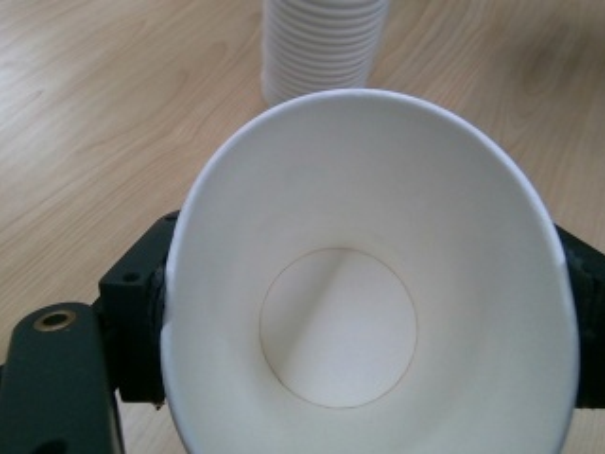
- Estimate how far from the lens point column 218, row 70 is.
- 29.9 centimeters
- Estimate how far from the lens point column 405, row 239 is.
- 11.3 centimeters
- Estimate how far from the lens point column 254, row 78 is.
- 29.9 centimeters
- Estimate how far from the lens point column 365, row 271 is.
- 12.8 centimeters
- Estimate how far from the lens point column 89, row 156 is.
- 24.8 centimeters
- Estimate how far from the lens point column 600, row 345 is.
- 7.1 centimeters
